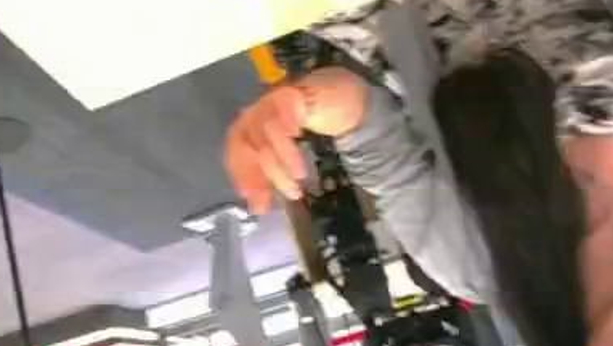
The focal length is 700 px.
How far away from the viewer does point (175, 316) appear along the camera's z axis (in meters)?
4.95

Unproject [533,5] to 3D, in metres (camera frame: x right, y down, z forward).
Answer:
(0.257, -0.192, 0.896)

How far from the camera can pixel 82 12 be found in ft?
1.94

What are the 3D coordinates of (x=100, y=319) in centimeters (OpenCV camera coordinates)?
(-137.5, 97.9, 444.2)

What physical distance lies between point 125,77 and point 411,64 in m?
0.39

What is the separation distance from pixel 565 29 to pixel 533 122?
0.381 feet

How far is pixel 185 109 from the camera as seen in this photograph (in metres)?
2.41

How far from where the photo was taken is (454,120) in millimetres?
885

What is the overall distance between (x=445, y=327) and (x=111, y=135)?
1.27 meters

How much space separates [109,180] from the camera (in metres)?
2.70

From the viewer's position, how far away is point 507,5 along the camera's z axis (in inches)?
35.57

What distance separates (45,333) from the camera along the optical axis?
4345 mm

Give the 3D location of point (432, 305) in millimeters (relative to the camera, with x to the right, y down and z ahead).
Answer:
(335, 366, 1970)

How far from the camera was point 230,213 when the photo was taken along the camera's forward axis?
3.44 meters

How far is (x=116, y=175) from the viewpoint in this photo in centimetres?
267.8

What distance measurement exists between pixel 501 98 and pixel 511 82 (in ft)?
0.07
